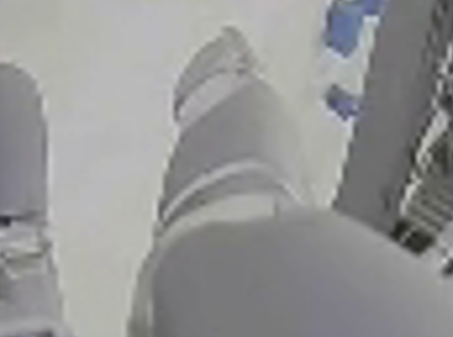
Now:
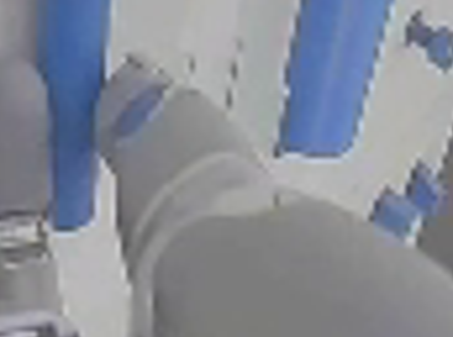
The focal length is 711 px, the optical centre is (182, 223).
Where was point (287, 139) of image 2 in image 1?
out of view
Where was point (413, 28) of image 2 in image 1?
out of view
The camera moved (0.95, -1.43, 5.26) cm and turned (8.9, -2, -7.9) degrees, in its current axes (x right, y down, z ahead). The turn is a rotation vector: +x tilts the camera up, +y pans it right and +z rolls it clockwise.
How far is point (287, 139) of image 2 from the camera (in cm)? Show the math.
Match in image 1: out of view, so can't triangulate
Depth by eye: about 20.0 cm
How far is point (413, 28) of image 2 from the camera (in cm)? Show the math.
Match in image 1: out of view, so can't triangulate
Depth by eye: about 26.5 cm
